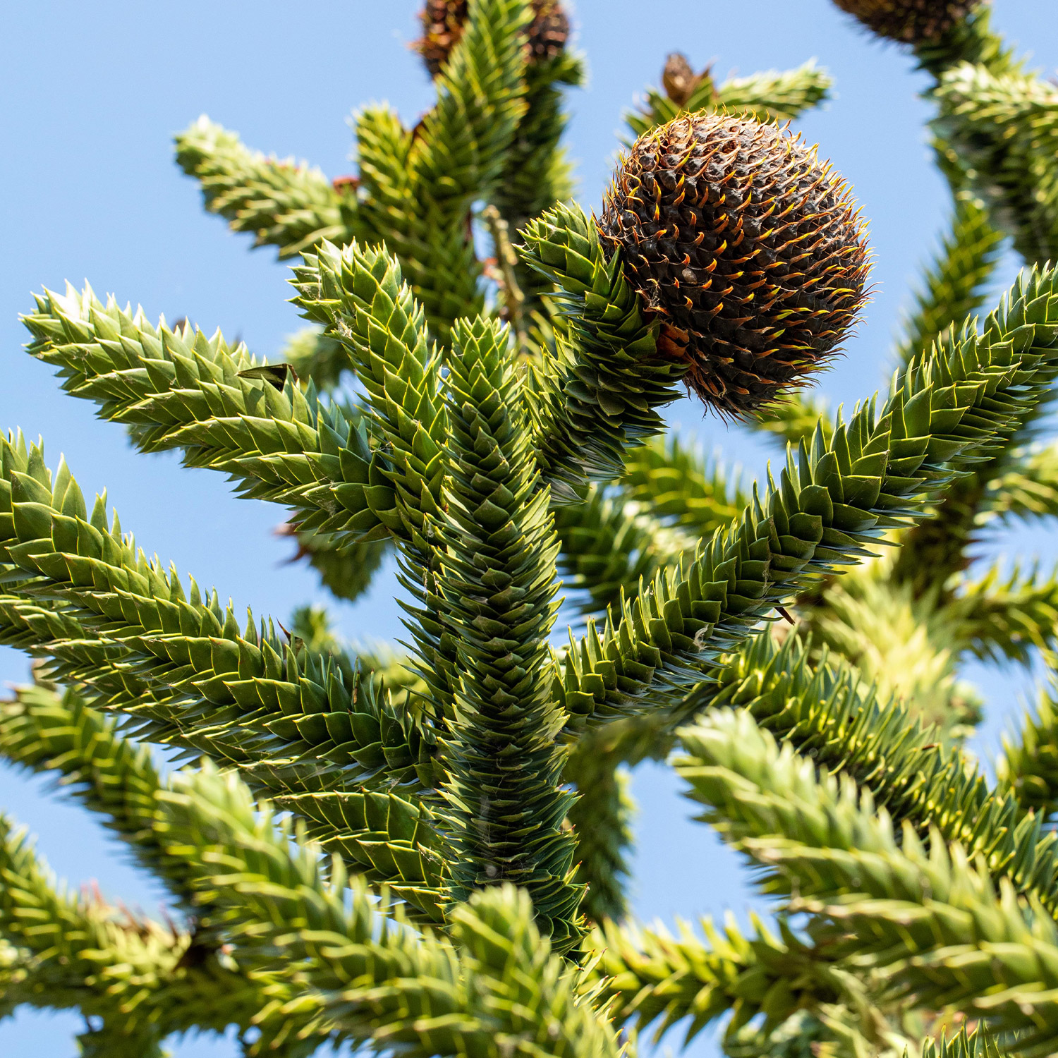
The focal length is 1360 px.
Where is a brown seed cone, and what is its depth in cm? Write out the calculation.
Pixel: (738, 253)
Edges: (677, 118), (798, 384)
Size in pixels = √((798 - 677)² + (384 - 118)²) = 292 px
True size ≈ 15.4 cm
Depth = focal length · true size / size in pixels = 1360 · 15.4 / 292 = 71.7 cm
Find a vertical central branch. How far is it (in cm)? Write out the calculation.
Pixel: (501, 641)
Edges: (480, 319), (561, 946)
Size in pixels = √((561 - 480)² + (946 - 319)²) = 632 px
True size ≈ 31.4 cm
Depth = focal length · true size / size in pixels = 1360 · 31.4 / 632 = 67.6 cm
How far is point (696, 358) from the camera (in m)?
0.73
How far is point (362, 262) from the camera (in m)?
0.74
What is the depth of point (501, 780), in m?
0.67
